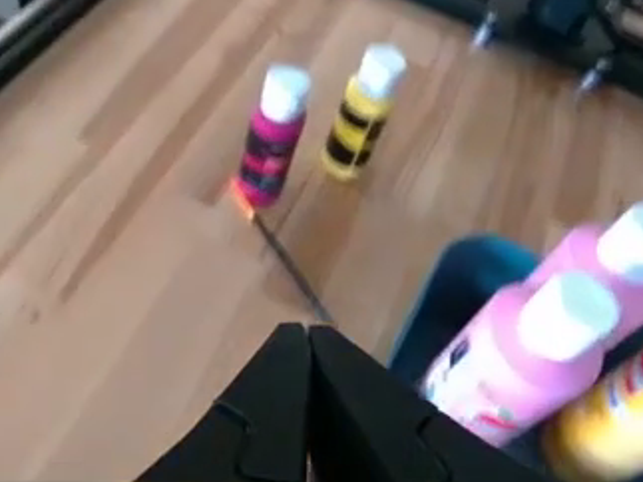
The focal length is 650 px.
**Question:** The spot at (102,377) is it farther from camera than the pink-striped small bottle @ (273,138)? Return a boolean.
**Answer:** false

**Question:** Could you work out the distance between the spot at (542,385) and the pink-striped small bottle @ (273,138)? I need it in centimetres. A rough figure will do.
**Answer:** 22 cm

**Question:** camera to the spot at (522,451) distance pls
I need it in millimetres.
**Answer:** 387 mm

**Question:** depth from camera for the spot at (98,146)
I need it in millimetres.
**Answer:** 445 mm

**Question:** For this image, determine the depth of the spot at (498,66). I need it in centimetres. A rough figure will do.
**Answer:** 62 cm

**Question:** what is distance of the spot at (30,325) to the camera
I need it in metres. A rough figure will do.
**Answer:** 0.36 m

